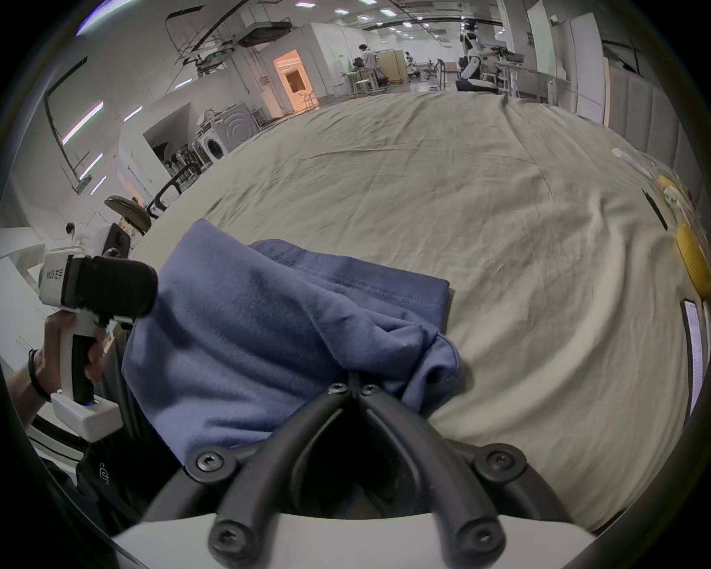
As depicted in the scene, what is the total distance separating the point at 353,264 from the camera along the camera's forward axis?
0.492ft

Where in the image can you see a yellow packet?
(692, 261)

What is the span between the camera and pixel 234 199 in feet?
1.048

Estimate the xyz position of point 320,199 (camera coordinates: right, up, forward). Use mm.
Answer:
(-39, 96, 222)

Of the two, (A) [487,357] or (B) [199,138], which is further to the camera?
(B) [199,138]

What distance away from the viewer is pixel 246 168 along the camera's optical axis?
429 mm

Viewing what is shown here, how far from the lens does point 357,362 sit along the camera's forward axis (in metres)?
0.099

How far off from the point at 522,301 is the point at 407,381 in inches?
3.40

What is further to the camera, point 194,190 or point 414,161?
point 194,190

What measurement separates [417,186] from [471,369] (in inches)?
6.82

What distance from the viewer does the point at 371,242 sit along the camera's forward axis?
164mm

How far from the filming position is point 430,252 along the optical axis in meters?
0.143

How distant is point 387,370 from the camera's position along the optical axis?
9.8 centimetres

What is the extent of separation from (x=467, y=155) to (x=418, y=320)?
0.229 m

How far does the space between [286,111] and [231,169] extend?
7.362 meters

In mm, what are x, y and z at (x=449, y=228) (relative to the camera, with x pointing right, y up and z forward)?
(73, 44, 151)

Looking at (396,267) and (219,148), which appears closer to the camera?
(396,267)

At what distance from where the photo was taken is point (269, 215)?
0.237m

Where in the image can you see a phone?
(694, 358)
